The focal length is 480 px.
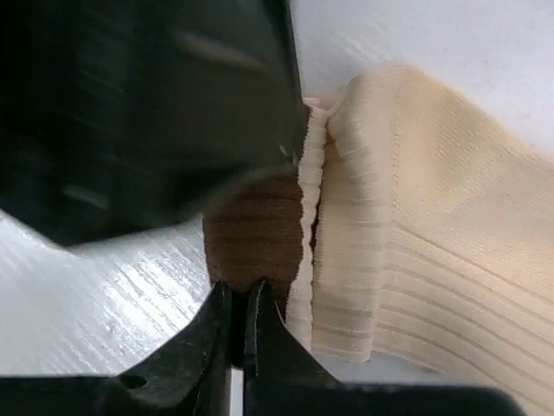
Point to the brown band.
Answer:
[253,239]

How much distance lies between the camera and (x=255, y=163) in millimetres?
99

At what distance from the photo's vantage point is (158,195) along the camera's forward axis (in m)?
0.07

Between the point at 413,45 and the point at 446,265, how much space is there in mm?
76

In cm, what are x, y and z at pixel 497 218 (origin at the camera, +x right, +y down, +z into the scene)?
(7.1, 0.4, 15.6)

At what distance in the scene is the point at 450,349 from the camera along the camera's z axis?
6.08 inches

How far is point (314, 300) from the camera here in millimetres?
149

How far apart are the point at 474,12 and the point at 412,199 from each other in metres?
0.07

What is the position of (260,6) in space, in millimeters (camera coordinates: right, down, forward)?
(-3, -37, 89)

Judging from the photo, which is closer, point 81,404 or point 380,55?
point 81,404

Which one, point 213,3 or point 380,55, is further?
point 380,55

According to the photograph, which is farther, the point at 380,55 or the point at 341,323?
the point at 380,55

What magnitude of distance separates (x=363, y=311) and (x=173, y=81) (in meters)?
0.10

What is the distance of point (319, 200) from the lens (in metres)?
0.15

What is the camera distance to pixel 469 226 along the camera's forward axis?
15.6cm

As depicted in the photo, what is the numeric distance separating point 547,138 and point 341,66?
0.07 meters

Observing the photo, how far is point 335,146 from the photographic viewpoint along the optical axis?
5.97 inches

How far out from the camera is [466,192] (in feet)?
0.51
